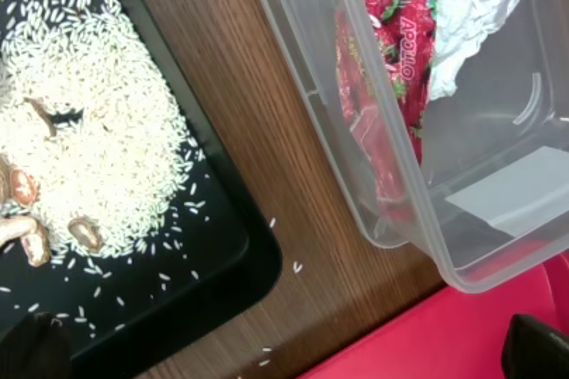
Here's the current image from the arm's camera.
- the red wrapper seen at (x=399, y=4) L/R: Right
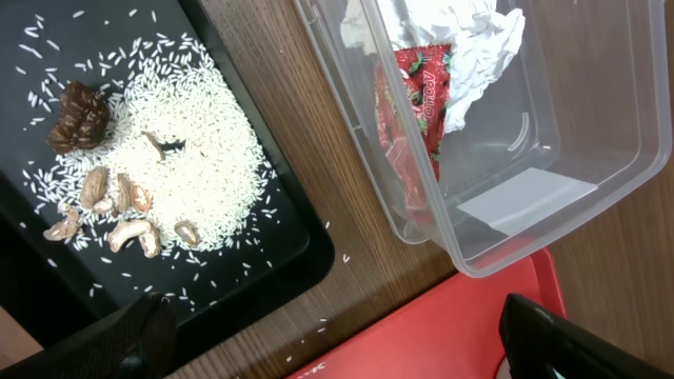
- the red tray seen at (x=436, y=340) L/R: Right
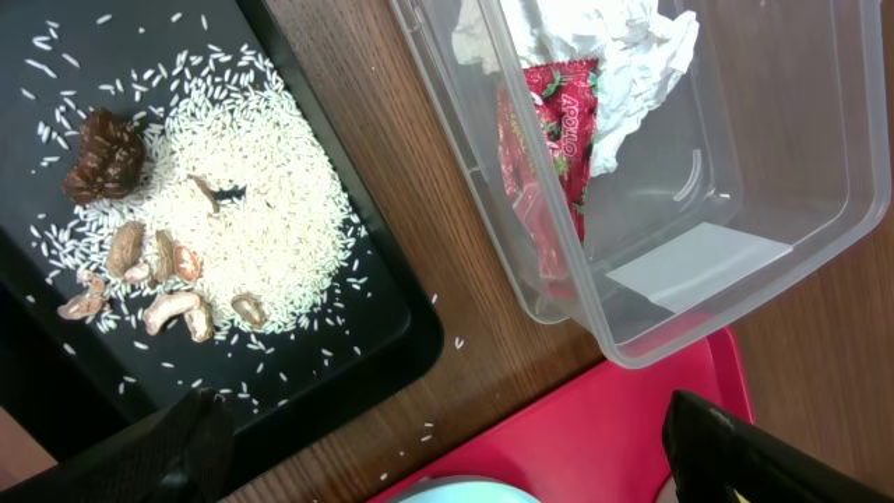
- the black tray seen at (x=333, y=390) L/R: Left
